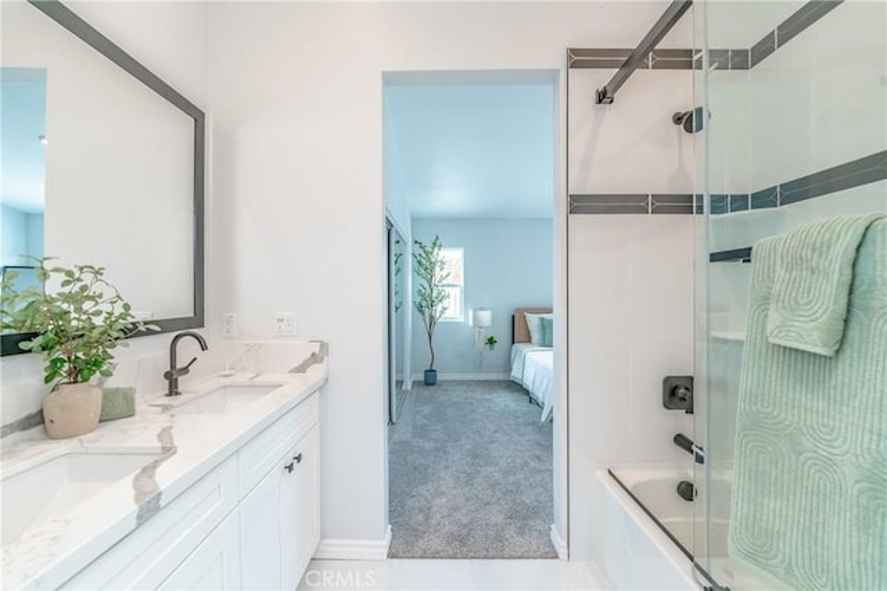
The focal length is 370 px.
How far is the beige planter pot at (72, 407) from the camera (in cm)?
99.5
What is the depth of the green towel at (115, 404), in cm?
116.1
